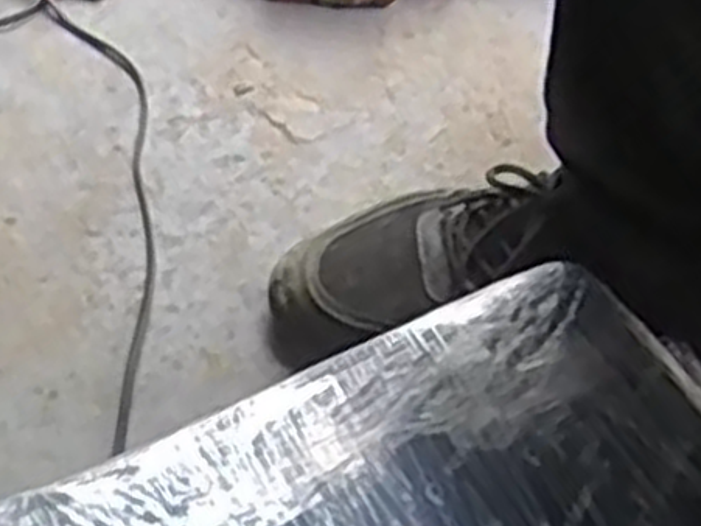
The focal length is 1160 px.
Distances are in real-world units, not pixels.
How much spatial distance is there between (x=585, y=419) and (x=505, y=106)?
0.348 meters

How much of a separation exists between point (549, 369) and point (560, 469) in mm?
37

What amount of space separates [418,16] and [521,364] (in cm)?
39.1

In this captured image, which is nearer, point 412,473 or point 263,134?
point 412,473

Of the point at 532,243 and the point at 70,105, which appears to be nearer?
the point at 532,243

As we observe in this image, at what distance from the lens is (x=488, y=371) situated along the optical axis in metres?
0.414

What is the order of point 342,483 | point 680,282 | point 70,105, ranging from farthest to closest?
point 70,105
point 680,282
point 342,483

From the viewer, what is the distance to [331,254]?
594mm

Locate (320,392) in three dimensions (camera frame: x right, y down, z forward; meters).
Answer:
(-0.010, 0.045, 0.404)

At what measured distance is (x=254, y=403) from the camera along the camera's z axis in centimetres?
39.9

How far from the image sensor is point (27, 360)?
593 millimetres

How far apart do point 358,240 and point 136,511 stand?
255 millimetres

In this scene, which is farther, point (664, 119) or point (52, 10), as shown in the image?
point (52, 10)

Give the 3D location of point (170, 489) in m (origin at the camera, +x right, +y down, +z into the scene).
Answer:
(-0.060, 0.075, 0.377)

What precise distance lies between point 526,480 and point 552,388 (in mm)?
36

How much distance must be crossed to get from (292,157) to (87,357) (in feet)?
0.573

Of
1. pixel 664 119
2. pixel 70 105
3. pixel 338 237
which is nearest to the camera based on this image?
pixel 664 119

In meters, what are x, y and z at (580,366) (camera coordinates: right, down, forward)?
(0.081, 0.037, 0.418)

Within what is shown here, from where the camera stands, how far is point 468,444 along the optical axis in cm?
39.8

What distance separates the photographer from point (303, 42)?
2.422 feet

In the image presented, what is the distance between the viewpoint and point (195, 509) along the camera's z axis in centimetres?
37.4

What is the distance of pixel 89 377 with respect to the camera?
59.0cm

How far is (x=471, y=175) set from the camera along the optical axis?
69.1 centimetres
